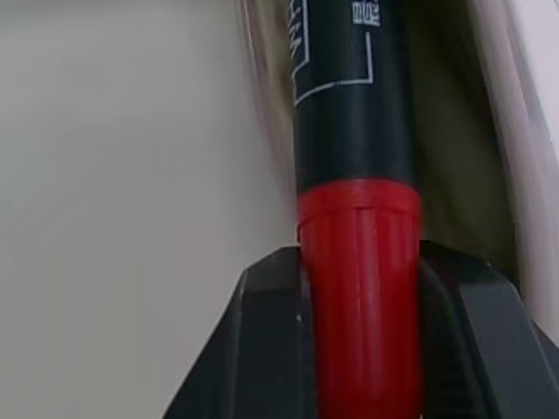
**Point to a red marker, then give the depth in millimeters.**
x=338, y=21, 101 mm

**What's the camera depth reading for the point at x=358, y=67 (millimeters)?**
99 mm

